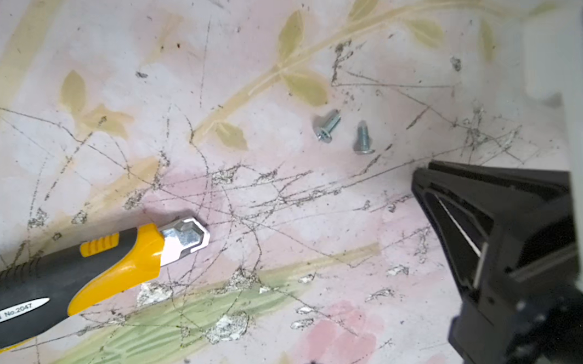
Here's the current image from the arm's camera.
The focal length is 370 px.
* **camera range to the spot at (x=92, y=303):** 18.1 cm
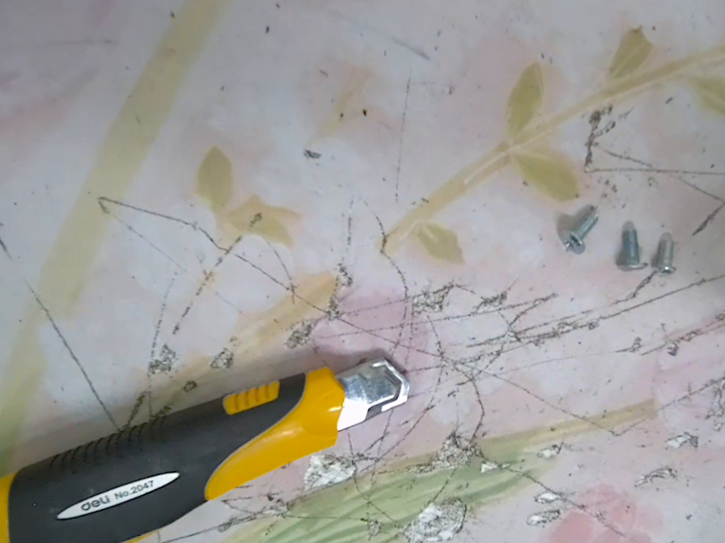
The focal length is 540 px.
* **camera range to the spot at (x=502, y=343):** 21.7 cm
